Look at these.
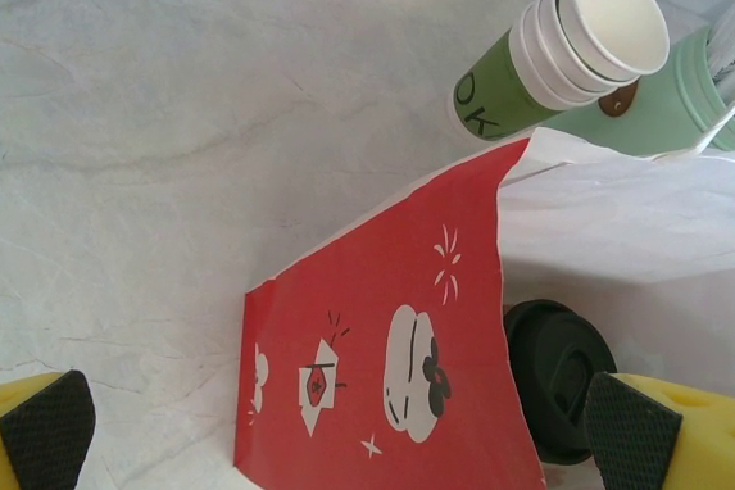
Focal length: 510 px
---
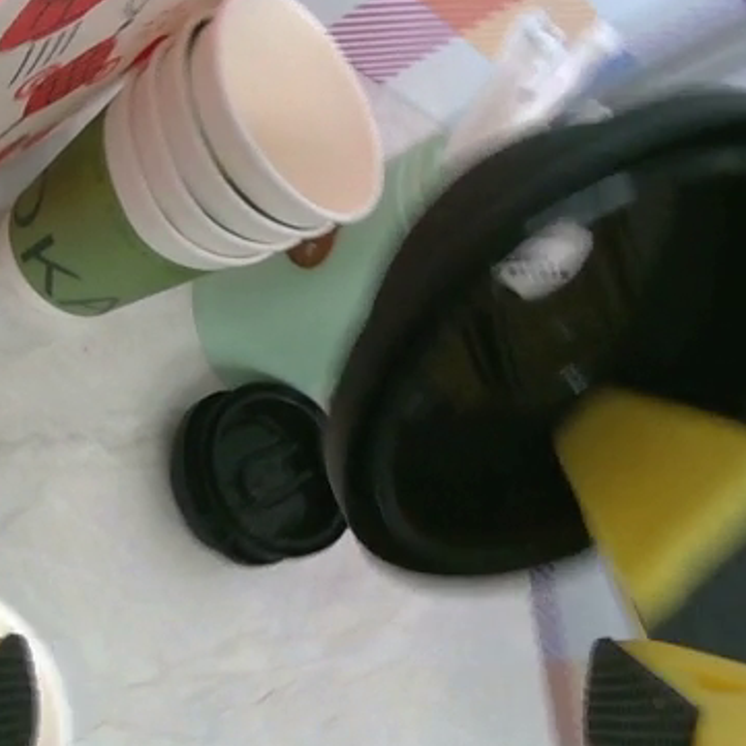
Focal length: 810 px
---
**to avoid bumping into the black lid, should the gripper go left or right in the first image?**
Left.

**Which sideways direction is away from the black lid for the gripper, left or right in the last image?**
Right.

